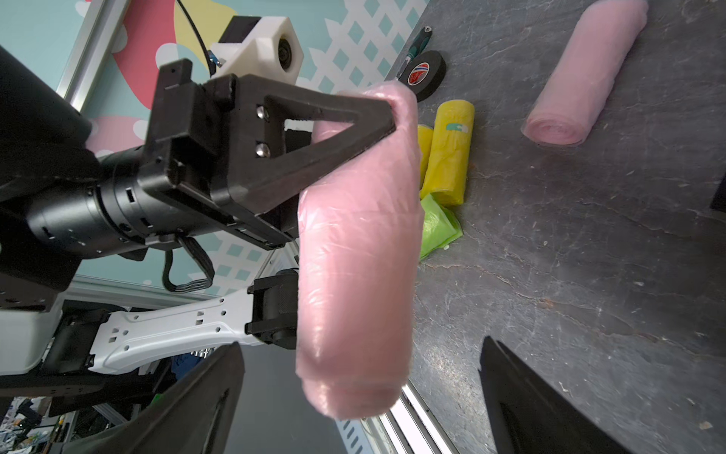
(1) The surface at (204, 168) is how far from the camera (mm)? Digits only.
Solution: 114
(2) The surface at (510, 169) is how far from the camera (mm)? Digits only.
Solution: 313
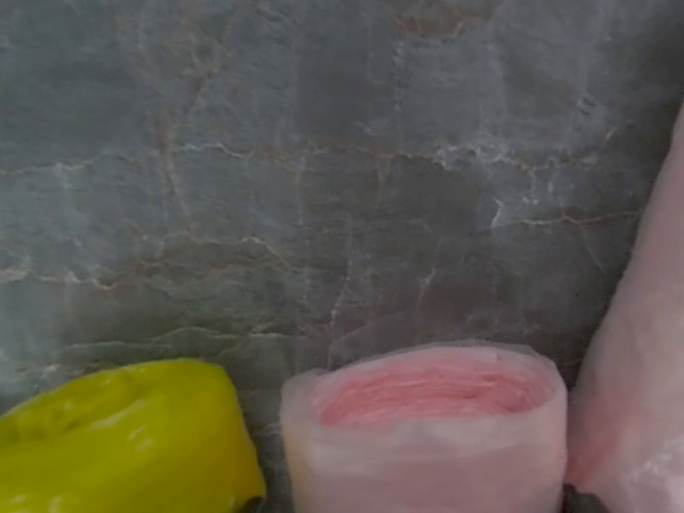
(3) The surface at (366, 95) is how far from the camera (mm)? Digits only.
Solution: 104
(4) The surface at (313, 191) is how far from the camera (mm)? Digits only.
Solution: 109
